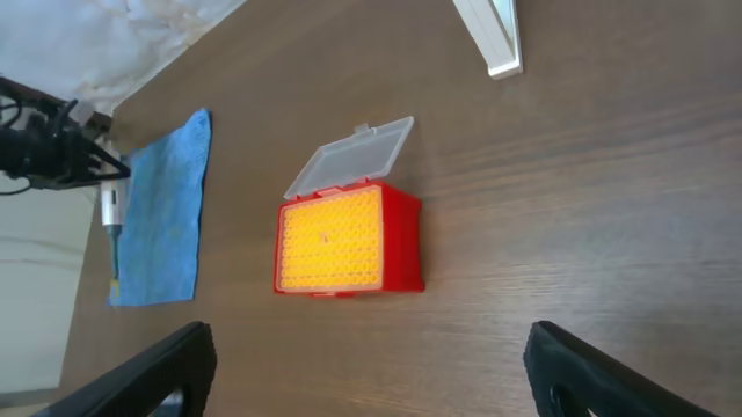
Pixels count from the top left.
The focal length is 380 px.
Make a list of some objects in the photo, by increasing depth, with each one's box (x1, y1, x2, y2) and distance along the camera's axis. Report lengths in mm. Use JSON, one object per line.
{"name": "white plastic stand", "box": [453, 0, 523, 80], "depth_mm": 271}
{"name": "red pipette tip box", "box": [274, 117, 424, 297], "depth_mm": 310}
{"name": "blue cloth", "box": [109, 109, 211, 306], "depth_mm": 634}

